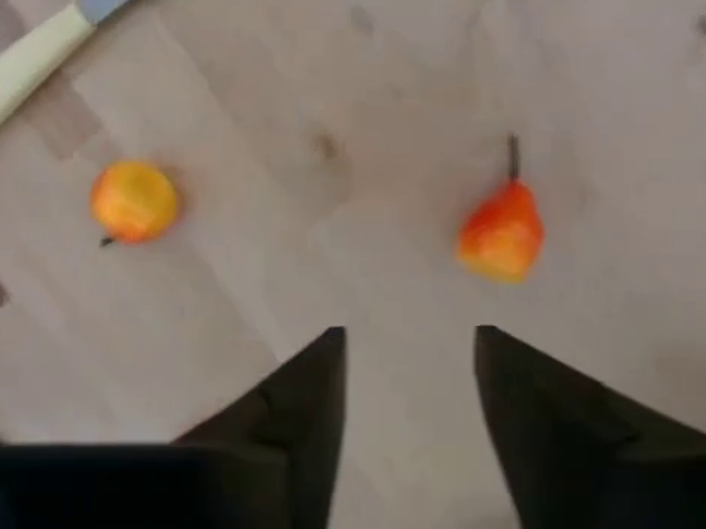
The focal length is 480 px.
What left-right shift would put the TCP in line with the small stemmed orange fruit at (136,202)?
Approximately 95 mm to the left.

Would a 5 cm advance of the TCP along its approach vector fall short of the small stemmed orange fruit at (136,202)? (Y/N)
Y.

